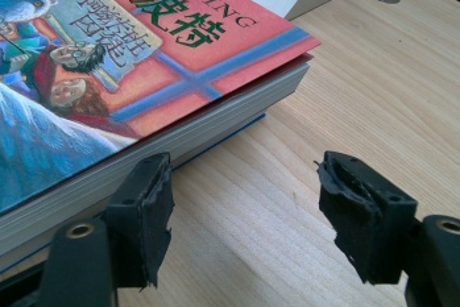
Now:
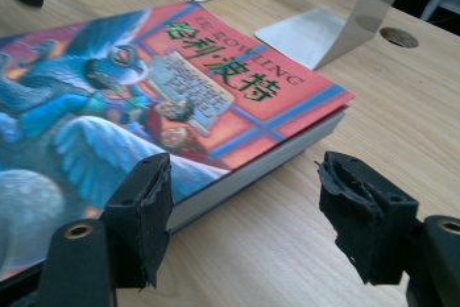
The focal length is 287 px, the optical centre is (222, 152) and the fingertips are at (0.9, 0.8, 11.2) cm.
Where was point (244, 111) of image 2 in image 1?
[172, 59]
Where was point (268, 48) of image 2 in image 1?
out of view
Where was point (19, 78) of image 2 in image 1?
out of view
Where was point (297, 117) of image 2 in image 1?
[242, 68]
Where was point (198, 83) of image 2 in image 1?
[117, 23]
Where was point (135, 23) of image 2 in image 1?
out of view
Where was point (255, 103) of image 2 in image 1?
[188, 49]
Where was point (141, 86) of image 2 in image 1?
[37, 25]
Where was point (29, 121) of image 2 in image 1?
out of view
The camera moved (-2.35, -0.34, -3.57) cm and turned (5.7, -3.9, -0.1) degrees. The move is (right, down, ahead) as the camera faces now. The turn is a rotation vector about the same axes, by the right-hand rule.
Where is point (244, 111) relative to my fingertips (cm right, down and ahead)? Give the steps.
Match in image 1: (172, 59)
Lens distortion: small
Without the rotation = (172, 59) rotated by (-5.7, 3.9, 0.1) degrees = (193, 90)
Disparity in x = 193 - 244 = -51 px
Pixels from centre = 193 - 222 = -29 px
Depth = (focal length × move right - pixels from centre × move ahead) / disparity = (287 × (-2.35) - (-29) × (-3.57)) / (-51) = (-674.45 - 103.53) / (-51) = -777.98 / (-51) = 15.3 cm
Right of the camera = (x - centre x) × depth / focal length = (244 - 222) × 15.3 / 287 = 1.2 cm
Down from the camera = (y - centre y) × depth / focal length = (111 - 152) × 15.3 / 287 = -2.2 cm
Offset = (right, down, depth) - fingertips = (1.2, -2.2, 15.3) - (0.9, 0.8, 11.2) = (0.3, -3.0, 4.1) cm
Between the fingers? no
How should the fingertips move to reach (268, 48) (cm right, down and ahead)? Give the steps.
Match in image 1: out of view, so can't triangulate
Depth ≈ 19.9 cm
Right of the camera = (x - centre x) × depth / focal length = (268 - 222) × 19.9 / 287 = 3.2 cm
Down from the camera = (y - centre y) × depth / focal length = (48 - 152) × 19.9 / 287 = -7.2 cm
Offset = (right, down, depth) - fingertips = (3.2, -7.2, 19.9) - (0.9, 0.8, 11.2) = (2.3, -8.0, 8.7) cm
Between the fingers? no
